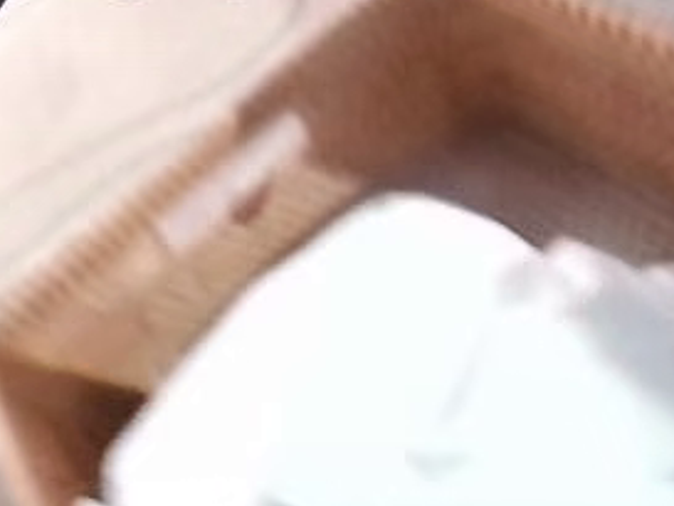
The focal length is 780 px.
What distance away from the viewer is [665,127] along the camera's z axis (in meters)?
0.350

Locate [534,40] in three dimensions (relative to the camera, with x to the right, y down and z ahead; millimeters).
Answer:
(84, -94, 361)

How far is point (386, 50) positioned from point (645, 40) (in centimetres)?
9.4

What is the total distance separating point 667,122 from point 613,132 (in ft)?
0.082

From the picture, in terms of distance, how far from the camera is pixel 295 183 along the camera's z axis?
346 millimetres

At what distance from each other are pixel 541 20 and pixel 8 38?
2.170 feet

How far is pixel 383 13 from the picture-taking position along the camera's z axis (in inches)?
13.17

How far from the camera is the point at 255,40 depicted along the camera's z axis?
667 mm

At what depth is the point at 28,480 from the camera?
25.1 centimetres

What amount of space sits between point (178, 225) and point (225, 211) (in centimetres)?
2.2

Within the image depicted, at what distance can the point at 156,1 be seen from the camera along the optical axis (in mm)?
750

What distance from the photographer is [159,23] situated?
0.729 meters

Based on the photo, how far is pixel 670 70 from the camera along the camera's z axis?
325mm

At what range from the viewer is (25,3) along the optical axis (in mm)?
835

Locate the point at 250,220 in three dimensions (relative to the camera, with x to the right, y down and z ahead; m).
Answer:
(-0.036, -0.014, 0.340)

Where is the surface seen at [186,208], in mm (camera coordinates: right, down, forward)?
(-60, -18, 317)

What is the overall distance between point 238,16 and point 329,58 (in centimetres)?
39.7
